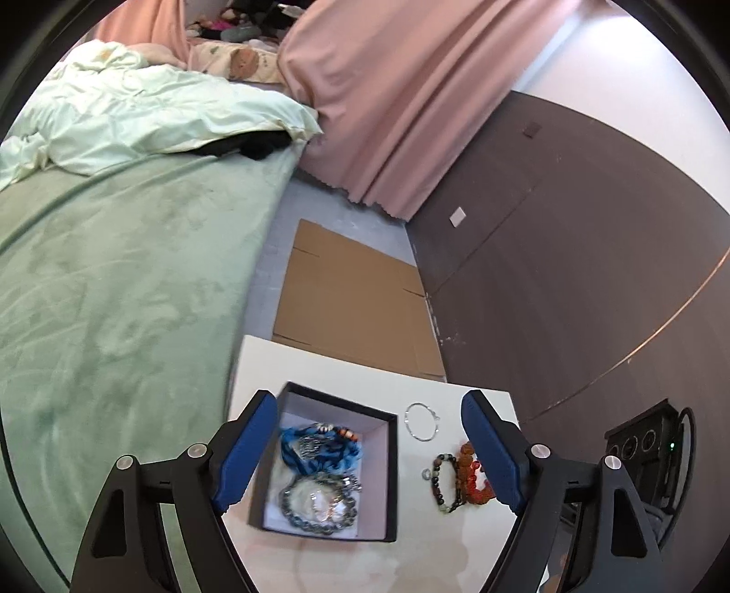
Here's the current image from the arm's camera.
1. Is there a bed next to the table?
Yes, there is.
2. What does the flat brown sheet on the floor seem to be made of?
Cardboard
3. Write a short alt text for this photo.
A two-fingered gripper reaches over a white table with bracelets and an open box, beside a bed with green covers.
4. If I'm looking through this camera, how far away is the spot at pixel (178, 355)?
21.3 cm
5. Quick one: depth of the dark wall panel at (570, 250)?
69.4 cm
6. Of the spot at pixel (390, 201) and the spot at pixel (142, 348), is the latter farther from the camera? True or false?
False
